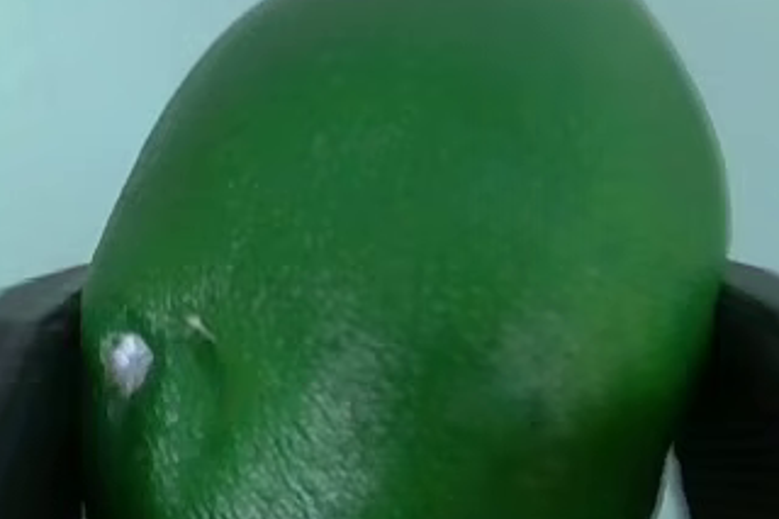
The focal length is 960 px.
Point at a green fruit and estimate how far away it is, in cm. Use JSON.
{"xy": [402, 286], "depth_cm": 7.0}
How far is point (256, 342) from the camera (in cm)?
7.0
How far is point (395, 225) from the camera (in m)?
0.071
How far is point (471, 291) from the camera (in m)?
0.070
